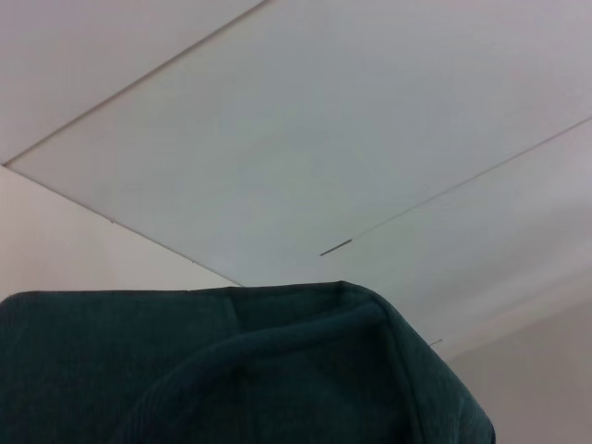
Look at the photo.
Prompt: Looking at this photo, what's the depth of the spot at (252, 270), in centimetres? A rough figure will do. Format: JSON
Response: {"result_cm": 67}

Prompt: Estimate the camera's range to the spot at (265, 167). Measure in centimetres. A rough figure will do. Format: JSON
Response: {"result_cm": 49}

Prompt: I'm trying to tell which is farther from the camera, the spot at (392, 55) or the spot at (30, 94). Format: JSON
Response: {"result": "spot at (392, 55)"}

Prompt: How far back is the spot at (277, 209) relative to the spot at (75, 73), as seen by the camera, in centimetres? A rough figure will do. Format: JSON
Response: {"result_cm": 22}

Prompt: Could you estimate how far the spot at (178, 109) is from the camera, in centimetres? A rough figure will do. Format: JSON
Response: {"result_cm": 40}

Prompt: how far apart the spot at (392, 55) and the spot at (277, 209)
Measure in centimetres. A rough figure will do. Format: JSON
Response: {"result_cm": 20}

